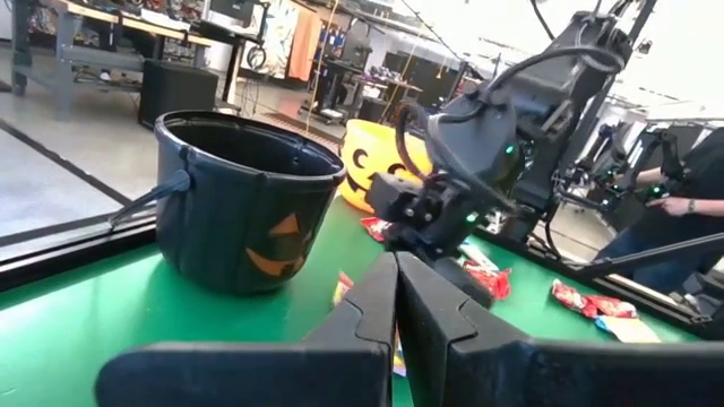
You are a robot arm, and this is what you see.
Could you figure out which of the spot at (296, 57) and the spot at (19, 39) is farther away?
spot at (296, 57)
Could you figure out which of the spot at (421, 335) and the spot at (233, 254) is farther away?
spot at (233, 254)
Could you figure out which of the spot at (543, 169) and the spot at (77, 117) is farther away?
spot at (77, 117)
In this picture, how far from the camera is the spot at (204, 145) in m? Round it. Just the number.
0.39
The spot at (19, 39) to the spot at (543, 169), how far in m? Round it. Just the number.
4.05
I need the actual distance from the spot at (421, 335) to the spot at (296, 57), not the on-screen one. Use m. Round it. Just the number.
4.71
